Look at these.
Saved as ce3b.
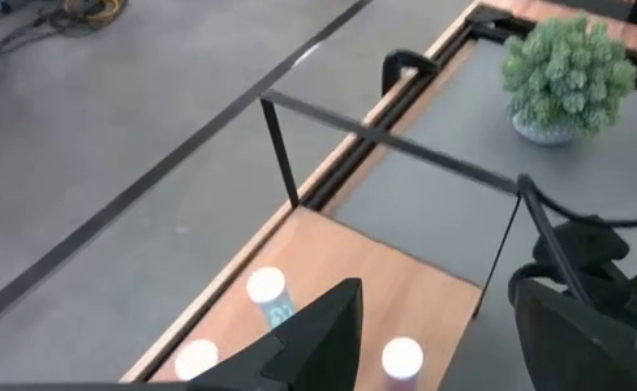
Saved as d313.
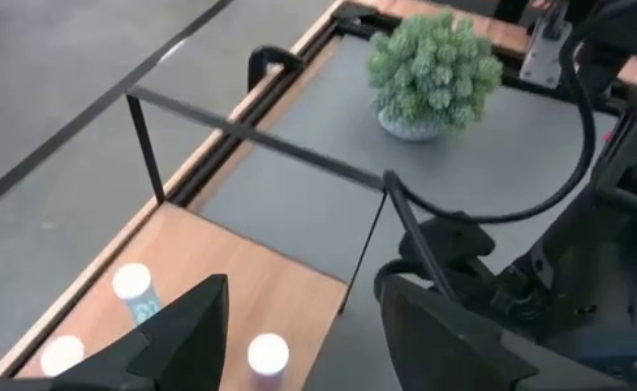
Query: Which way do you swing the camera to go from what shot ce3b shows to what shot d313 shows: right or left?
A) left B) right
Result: B)
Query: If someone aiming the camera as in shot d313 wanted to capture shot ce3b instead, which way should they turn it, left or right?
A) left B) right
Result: A)
